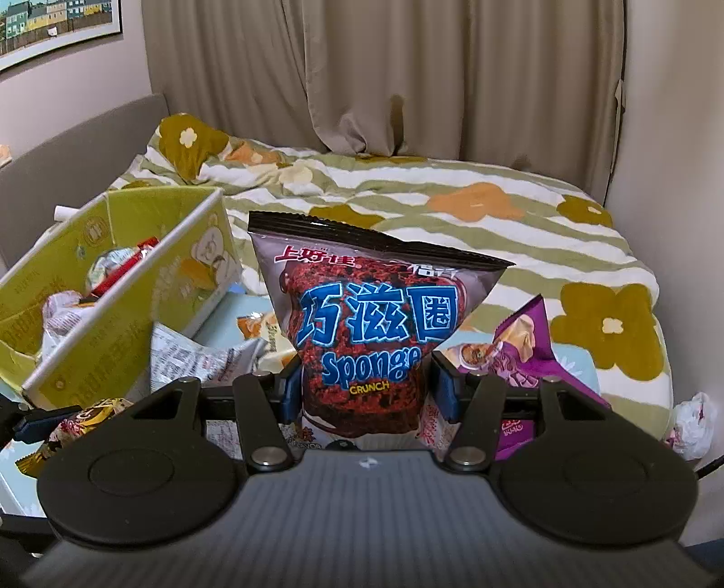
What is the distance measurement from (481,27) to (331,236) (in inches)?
51.75

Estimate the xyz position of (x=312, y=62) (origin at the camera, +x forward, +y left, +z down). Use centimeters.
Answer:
(106.3, 19.8, -82.9)

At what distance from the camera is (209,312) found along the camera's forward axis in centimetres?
35.2

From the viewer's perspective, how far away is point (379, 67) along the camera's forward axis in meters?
1.076

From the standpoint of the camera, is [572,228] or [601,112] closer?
[572,228]

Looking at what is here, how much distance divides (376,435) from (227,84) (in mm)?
1663

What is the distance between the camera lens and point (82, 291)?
1.205 feet

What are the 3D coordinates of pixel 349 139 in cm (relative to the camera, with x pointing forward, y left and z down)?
(124.5, 6.3, -56.2)

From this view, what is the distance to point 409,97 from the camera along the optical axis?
110.3 cm

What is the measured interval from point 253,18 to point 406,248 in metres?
1.532

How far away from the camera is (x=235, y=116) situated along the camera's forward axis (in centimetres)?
140.3

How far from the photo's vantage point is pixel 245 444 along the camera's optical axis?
6.0 cm

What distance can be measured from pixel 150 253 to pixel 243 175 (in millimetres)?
916

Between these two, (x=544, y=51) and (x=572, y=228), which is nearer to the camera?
(x=572, y=228)

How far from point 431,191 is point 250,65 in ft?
3.334

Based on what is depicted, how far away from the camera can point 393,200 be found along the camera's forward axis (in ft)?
3.124

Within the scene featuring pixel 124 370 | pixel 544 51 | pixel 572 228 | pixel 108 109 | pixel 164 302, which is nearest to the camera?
pixel 124 370

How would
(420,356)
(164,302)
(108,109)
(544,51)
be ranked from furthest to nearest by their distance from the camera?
(108,109), (544,51), (164,302), (420,356)

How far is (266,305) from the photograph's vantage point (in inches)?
14.74

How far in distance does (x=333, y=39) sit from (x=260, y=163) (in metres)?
0.562

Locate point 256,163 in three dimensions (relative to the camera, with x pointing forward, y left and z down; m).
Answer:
(1.163, 0.410, -0.447)

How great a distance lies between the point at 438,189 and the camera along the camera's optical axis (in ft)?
3.218

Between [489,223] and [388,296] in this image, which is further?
[489,223]
